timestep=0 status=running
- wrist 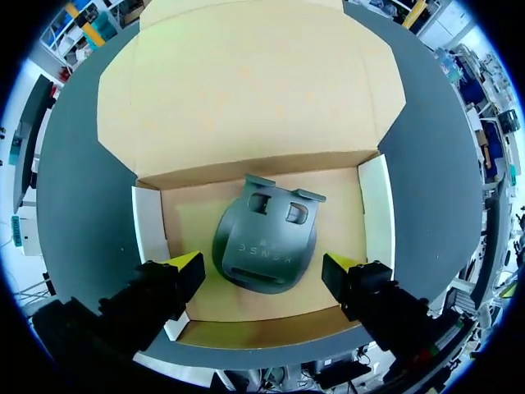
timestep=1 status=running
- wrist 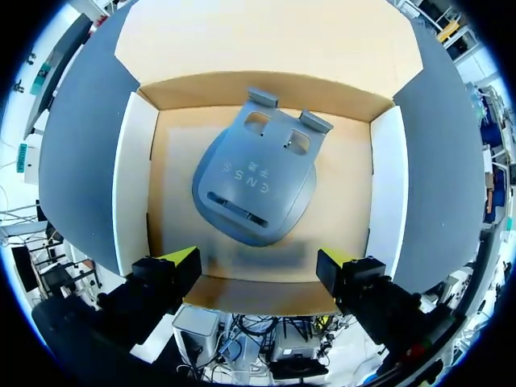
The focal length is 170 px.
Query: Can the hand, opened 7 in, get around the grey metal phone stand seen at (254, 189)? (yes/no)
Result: yes
